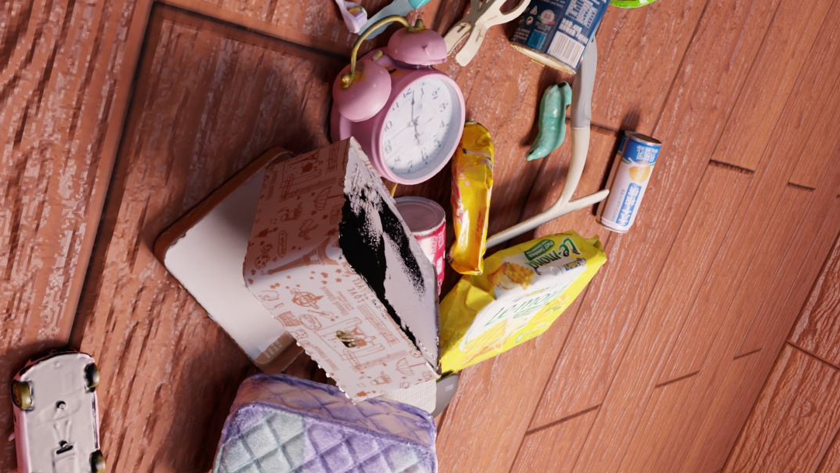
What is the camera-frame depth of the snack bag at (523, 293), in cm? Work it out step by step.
Opposite edges: (440, 335), (606, 256)
Physical size parallel to the image plane ~ 21.4 cm
Size in the image = sqrt((606 - 440)**2 + (335 - 256)**2) = 184 px
Focal length ~ 710 px
Distance = focal length * physical size / size in the image = 710 * 21.4 / 184 = 82.6 cm
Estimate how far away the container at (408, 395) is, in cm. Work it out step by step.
Opposite edges: (336, 336), (442, 391)
Physical size parallel to the image plane ~ 12.1 cm
Size in the image = sqrt((442 - 336)**2 + (391 - 336)**2) = 119 px
Distance = focal length * physical size / size in the image = 710 * 12.1 / 119 = 72.2 cm
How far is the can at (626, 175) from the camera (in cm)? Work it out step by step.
Opposite edges: (644, 134), (612, 230)
Physical size parallel to the image plane ~ 14.0 cm
Size in the image = sqrt((644 - 612)**2 + (230 - 134)**2) = 101 px
Distance = focal length * physical size / size in the image = 710 * 14.0 / 101 = 98.4 cm
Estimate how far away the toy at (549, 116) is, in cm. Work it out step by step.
Opposite edges: (562, 82), (543, 157)
Physical size parallel to the image plane ~ 9.0 cm
Size in the image = sqrt((562 - 543)**2 + (157 - 82)**2) = 77 px
Distance = focal length * physical size / size in the image = 710 * 9.0 / 77 = 83.0 cm
